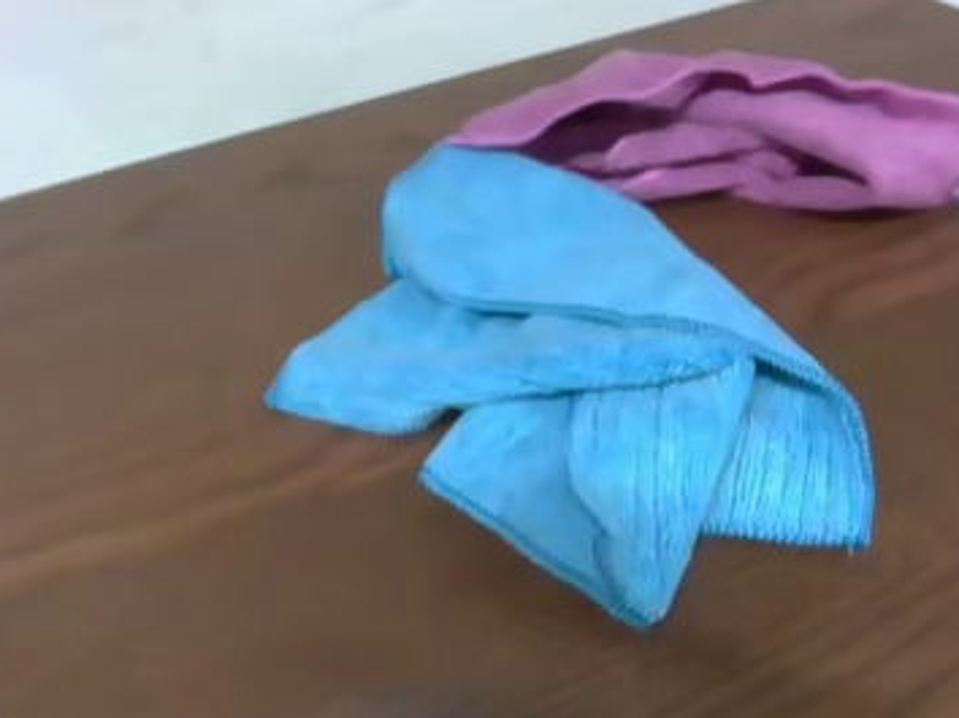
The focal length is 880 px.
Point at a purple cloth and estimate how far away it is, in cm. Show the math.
Location: (740, 123)
Opposite edges: (734, 193), (742, 56)
Span in pixels = √((742 − 734)² + (193 − 56)²) = 137 px
Physical span ≈ 6.3 cm
Distance = focal length × physical span / span in pixels = 880 × 6.3 / 137 = 40.5 cm
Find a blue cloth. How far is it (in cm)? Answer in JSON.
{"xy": [656, 429], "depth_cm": 29.9}
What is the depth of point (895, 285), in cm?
37.7
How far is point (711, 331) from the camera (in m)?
0.322
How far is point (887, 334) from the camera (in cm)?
35.5
